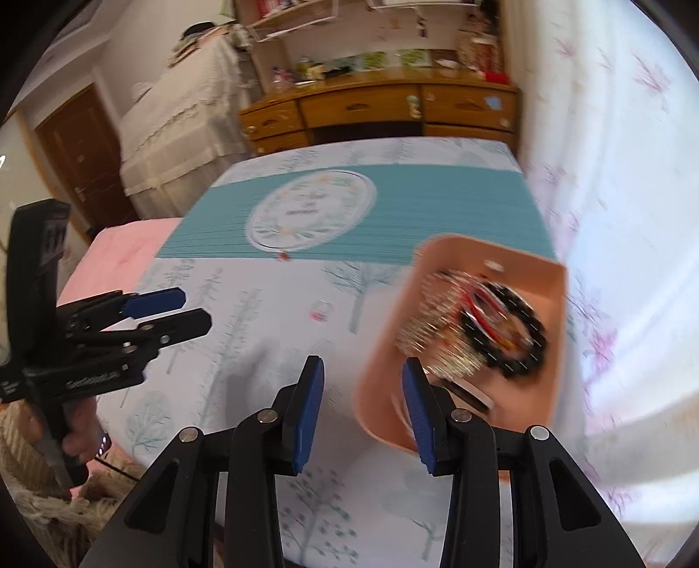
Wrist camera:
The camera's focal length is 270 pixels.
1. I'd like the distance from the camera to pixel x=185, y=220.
18.8 inches
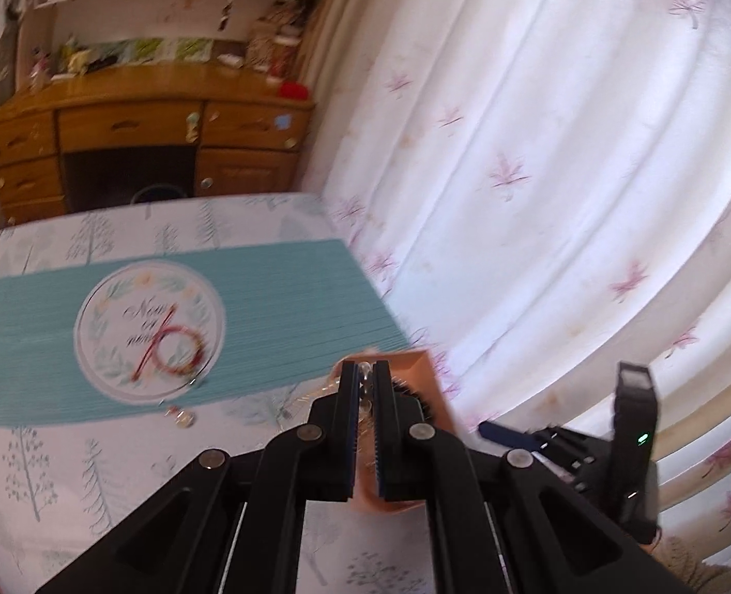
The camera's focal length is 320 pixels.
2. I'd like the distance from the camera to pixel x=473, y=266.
18.8 inches
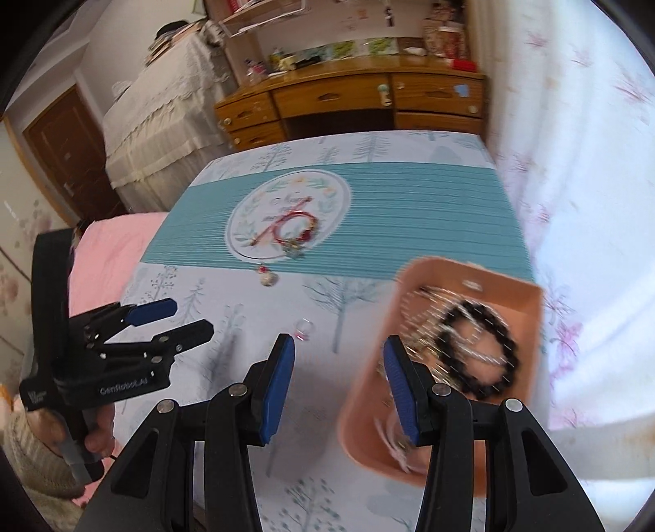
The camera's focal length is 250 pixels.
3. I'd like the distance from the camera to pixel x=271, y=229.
13.6 inches
